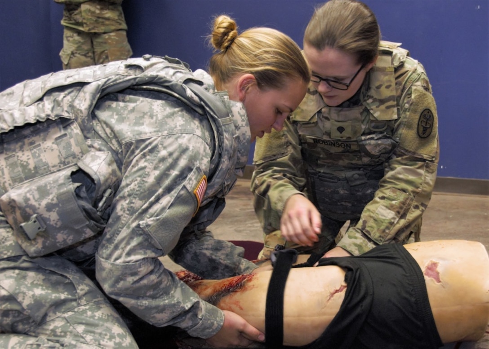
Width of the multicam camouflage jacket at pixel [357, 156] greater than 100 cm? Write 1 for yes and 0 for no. 0
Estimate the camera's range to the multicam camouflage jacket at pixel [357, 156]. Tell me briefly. Around 211 cm.
